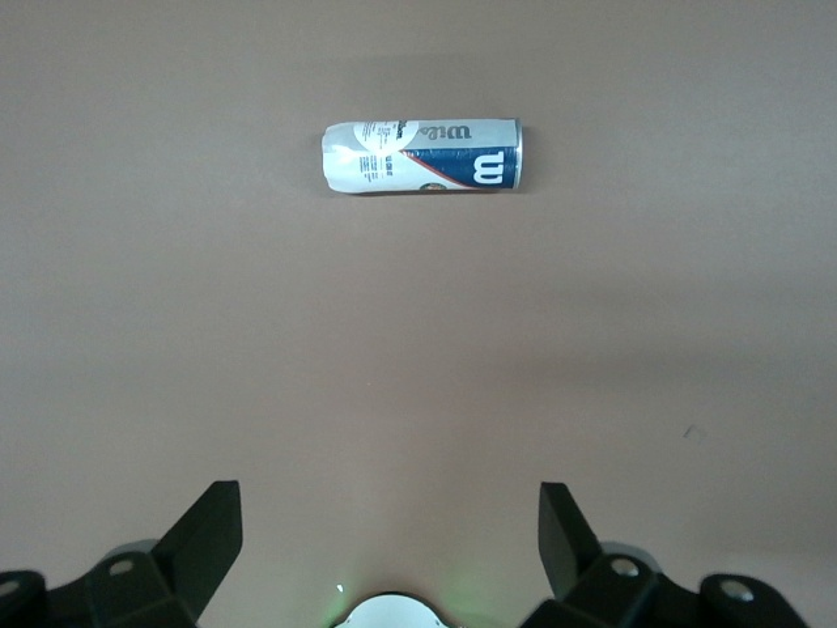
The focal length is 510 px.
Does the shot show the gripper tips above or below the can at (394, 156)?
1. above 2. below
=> 2. below
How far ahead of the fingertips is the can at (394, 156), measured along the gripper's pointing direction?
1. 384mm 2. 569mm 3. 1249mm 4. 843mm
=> 1. 384mm
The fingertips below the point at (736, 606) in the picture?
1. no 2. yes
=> 1. no
